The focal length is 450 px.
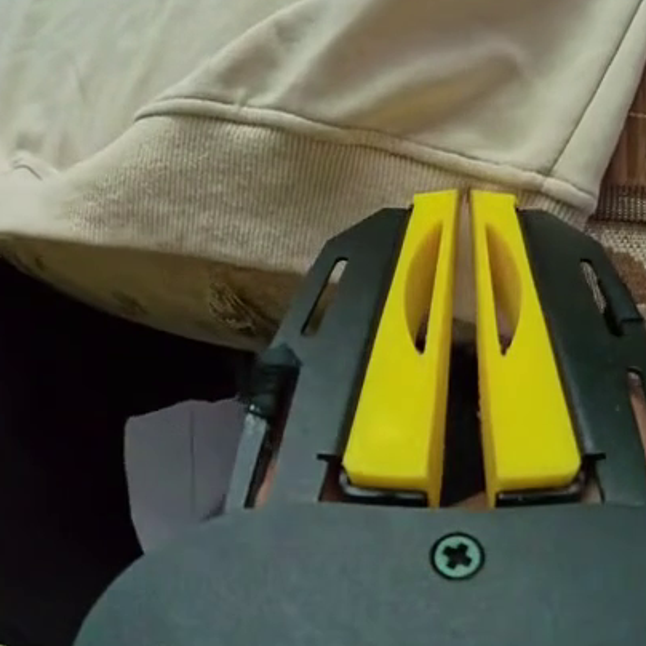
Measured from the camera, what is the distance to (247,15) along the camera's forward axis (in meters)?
0.23

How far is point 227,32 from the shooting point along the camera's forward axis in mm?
231

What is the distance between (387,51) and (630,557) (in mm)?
187

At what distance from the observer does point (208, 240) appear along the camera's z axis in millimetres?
209

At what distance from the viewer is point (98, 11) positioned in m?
0.28

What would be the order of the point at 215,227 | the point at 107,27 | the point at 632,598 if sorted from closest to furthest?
1. the point at 632,598
2. the point at 215,227
3. the point at 107,27

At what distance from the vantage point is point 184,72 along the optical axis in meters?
0.24

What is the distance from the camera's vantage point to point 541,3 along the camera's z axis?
0.502 ft

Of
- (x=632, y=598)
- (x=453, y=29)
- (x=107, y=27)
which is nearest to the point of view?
(x=632, y=598)

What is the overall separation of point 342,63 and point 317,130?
0.098 ft

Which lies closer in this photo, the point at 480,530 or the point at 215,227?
the point at 480,530

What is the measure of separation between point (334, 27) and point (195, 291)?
6.69 inches

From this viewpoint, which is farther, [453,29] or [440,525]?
[453,29]

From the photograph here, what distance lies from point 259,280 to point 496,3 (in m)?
0.18

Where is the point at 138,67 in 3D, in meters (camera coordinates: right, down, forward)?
(-0.131, -0.154, 0.259)

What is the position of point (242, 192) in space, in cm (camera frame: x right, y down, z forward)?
(-3.7, -5.6, 19.6)

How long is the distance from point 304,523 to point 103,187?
0.660 ft

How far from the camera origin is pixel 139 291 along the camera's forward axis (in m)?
0.30

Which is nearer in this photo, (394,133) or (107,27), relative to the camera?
(394,133)

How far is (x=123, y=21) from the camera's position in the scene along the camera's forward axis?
0.880ft

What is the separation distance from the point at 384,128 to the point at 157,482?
1.15 metres

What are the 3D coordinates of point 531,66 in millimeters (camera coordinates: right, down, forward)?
(88, -113, 161)

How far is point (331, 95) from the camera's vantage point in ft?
0.56
